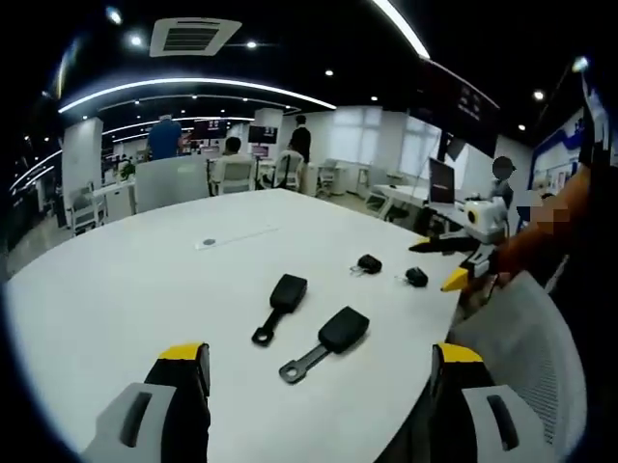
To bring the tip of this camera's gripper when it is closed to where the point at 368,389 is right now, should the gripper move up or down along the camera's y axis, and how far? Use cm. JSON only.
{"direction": "down", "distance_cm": 13.2}

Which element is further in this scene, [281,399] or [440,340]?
[440,340]

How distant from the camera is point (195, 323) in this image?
277 millimetres

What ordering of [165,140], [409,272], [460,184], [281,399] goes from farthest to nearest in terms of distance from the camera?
[460,184] → [165,140] → [409,272] → [281,399]

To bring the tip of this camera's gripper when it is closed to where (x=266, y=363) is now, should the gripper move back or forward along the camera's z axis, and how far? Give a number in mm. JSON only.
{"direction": "forward", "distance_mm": 126}

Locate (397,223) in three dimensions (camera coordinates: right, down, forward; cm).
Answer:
(100.5, -28.6, 247.0)

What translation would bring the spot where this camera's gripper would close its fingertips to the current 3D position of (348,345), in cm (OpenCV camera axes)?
(3.9, 8.7, 15.5)

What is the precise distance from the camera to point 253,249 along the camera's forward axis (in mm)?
522

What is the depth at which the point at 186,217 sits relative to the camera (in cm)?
68.9

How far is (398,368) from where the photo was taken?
24.5 cm

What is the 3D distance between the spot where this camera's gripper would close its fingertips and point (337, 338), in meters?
0.17

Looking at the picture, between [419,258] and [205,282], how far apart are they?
0.58 m

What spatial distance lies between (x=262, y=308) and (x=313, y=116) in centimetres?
621.1

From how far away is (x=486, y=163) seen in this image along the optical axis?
245.2 cm

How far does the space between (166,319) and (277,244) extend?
35.8cm

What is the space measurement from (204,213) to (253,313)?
59.8 centimetres

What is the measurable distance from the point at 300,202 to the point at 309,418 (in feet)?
3.05

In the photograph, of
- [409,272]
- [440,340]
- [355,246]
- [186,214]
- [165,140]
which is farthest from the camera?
[165,140]

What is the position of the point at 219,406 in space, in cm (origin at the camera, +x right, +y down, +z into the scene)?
(-12.0, 19.4, 16.7)

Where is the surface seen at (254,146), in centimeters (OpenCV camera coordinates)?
(-118.2, -183.0, 330.3)

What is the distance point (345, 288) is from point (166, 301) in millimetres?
365

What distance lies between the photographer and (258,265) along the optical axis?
18.03 inches

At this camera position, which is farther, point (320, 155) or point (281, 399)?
point (320, 155)

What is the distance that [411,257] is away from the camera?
0.57m

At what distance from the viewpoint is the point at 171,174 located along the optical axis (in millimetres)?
869

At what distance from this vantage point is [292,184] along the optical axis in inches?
117.06
